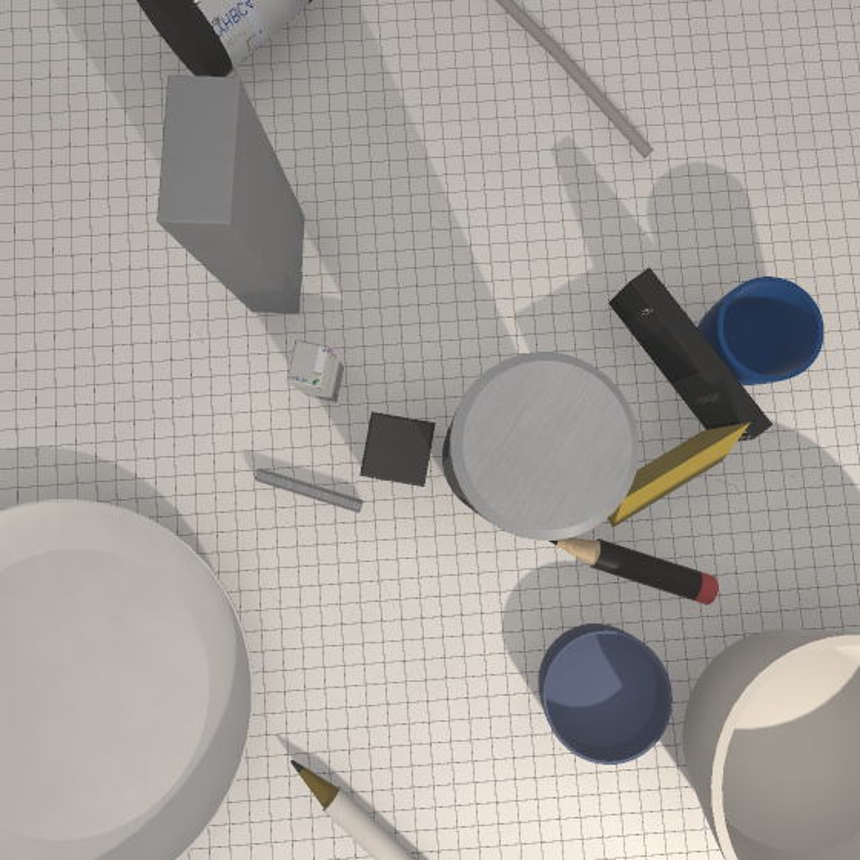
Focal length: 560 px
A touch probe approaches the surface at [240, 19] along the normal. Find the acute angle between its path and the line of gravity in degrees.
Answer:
69 deg.
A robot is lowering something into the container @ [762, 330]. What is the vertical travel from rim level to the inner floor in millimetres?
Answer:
30 mm.
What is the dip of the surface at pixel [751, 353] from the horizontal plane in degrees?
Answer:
0 deg.
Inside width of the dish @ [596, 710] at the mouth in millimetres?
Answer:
62 mm.
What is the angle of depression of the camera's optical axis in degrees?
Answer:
85 deg.
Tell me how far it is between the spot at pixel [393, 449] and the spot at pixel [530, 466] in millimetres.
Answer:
104 mm.
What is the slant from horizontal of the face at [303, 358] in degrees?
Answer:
0 deg.
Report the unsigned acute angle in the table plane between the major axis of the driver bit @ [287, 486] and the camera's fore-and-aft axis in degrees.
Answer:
76 deg.
